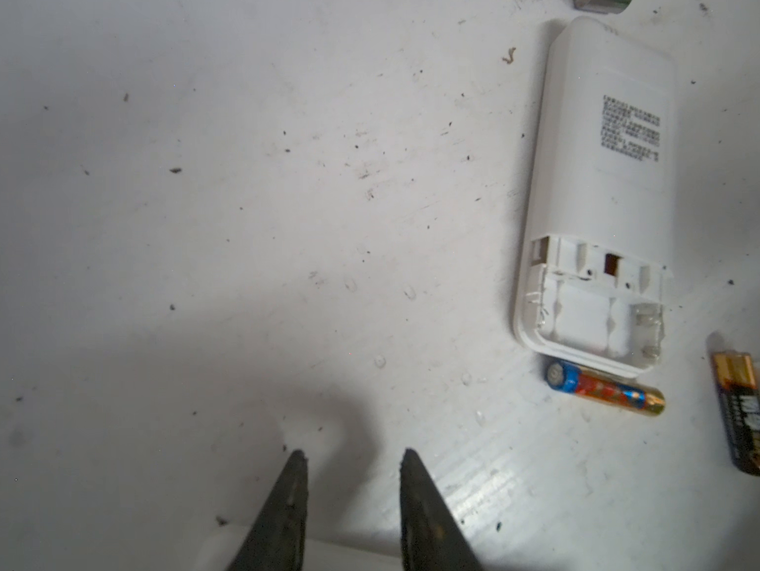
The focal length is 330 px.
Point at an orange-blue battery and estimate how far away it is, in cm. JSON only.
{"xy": [570, 377], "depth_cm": 11.2}
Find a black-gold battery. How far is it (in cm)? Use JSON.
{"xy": [741, 408], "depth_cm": 12.7}
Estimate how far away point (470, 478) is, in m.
0.11
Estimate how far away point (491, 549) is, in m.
0.11
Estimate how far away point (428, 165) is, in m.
0.12
